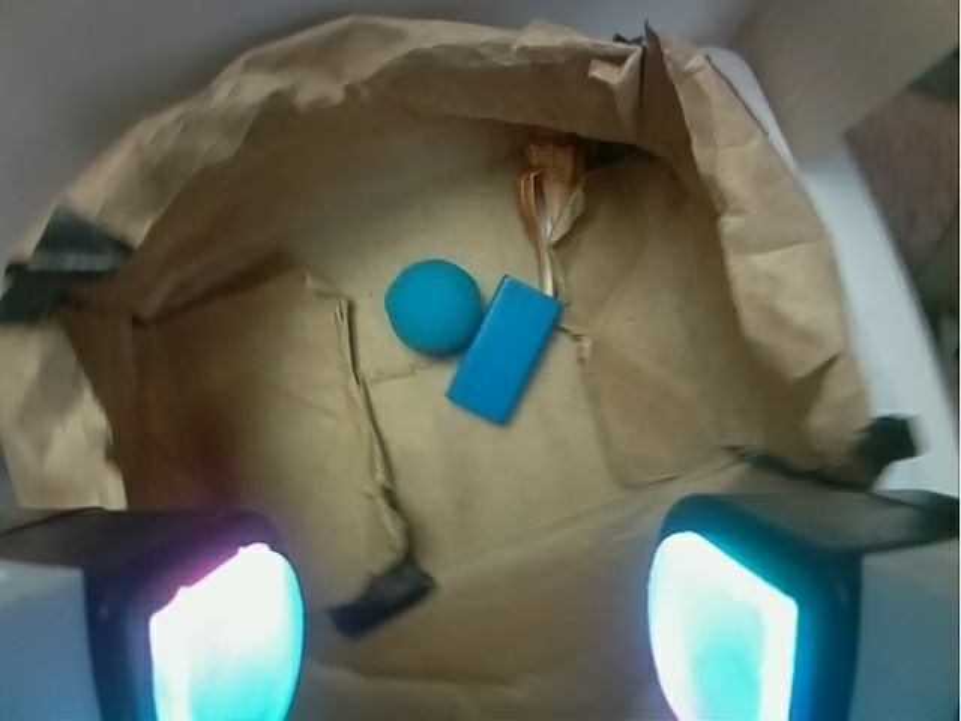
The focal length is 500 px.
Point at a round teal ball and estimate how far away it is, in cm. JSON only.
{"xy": [433, 305], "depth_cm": 21.3}
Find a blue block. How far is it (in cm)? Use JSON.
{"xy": [506, 352], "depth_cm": 21.9}
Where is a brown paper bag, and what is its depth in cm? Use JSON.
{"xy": [723, 227], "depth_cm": 13.8}
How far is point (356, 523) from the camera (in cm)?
22.2
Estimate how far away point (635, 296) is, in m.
0.23
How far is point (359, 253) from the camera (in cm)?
23.8
